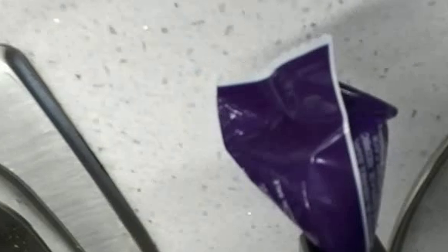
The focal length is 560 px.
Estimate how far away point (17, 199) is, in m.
0.257
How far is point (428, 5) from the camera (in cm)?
21.4
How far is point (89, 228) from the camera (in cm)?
26.6
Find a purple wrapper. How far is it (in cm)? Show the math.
Pixel: (290, 131)
Endpoints: (269, 198), (377, 98)
Size in pixels = √((377 - 269)² + (198 - 98)²) = 147 px
Real size ≈ 3.7 cm
Distance from the camera = focal length × real size / size in pixels = 560 × 3.7 / 147 = 14.1 cm
